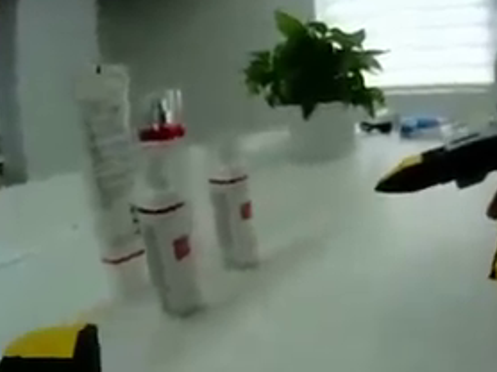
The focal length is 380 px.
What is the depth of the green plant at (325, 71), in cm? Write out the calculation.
Physical size ≈ 30.6 cm
Opposite edges: (253, 54), (366, 81)
Size in pixels = √((366 − 253)² + (81 − 54)²) = 116 px
Depth = focal length × physical size ÷ size in pixels = 380 × 30.6 ÷ 116 = 100.2 cm
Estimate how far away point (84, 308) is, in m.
0.248
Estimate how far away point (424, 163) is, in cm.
30.1
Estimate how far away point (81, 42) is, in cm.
239.4
